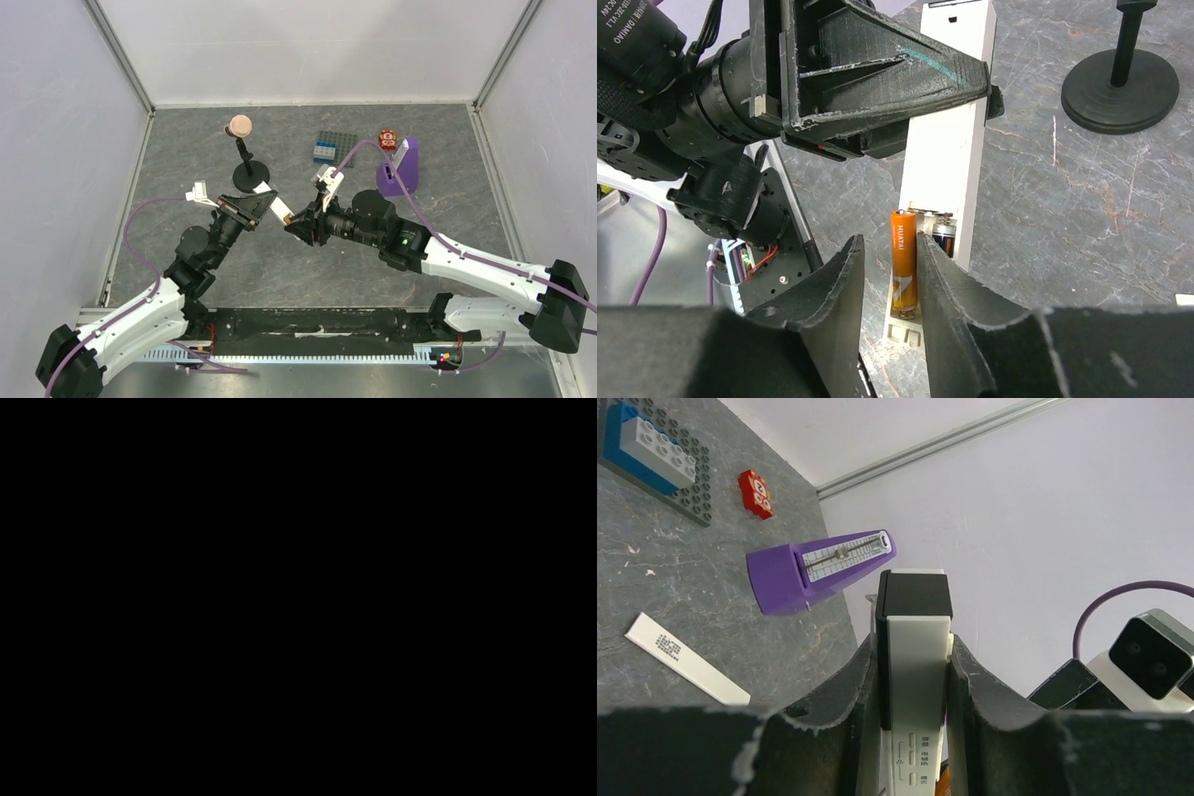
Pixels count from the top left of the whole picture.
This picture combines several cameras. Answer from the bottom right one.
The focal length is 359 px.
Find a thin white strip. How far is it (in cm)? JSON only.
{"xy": [684, 658], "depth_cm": 34.3}
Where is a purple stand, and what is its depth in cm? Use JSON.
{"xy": [817, 568], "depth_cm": 51.3}
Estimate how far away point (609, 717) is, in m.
0.034
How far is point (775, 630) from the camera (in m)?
0.517
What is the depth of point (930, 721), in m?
0.126
